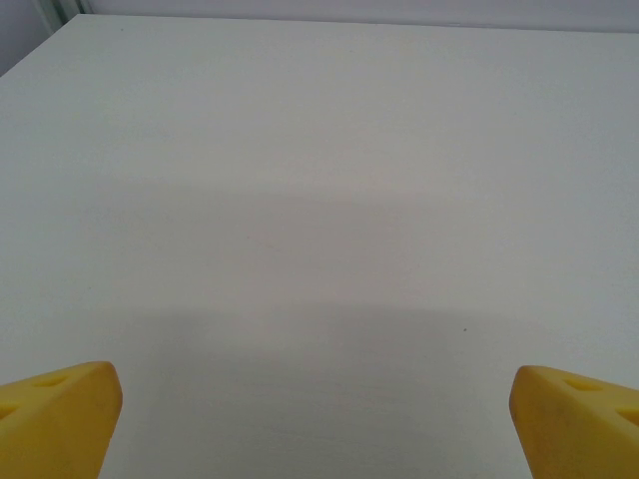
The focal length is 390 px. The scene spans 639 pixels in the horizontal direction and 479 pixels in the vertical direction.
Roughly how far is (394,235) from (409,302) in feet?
0.134

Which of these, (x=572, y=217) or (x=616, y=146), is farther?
(x=616, y=146)

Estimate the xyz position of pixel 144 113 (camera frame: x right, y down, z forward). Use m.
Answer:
(-0.123, -0.090, 0.279)

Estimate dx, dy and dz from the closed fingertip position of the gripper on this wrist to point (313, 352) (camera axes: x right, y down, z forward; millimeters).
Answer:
(-3, 14, 73)

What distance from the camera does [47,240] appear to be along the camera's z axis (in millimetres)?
204

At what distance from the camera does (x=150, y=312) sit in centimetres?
17.8

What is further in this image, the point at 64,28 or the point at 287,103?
the point at 64,28

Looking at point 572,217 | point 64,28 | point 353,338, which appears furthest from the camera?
point 64,28

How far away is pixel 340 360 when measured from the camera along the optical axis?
16.4 cm

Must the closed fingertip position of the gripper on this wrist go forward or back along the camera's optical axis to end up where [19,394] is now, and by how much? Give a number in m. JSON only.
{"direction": "back", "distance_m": 0.020}

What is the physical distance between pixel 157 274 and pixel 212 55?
226 millimetres

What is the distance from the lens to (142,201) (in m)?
0.223

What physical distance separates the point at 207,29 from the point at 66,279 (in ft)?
0.914

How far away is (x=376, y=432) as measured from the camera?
0.147 meters

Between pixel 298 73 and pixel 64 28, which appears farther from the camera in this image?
pixel 64 28

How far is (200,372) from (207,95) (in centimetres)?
21.3

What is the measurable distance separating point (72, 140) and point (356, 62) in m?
0.223

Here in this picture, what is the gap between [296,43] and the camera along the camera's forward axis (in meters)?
0.346

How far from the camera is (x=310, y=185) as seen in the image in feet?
0.759

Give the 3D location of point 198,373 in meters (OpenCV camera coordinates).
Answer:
(-0.049, 0.055, 0.161)

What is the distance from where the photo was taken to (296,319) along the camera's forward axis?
0.176 meters

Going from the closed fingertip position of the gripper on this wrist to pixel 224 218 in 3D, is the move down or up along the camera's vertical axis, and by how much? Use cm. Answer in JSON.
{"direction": "up", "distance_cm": 4.6}

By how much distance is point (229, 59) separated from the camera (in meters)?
0.328

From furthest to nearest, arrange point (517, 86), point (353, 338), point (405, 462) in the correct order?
point (517, 86)
point (353, 338)
point (405, 462)

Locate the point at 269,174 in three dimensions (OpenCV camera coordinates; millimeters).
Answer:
(-29, -40, 238)

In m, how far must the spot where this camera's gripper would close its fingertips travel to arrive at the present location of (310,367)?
0.072

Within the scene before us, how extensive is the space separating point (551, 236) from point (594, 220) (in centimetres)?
3.0
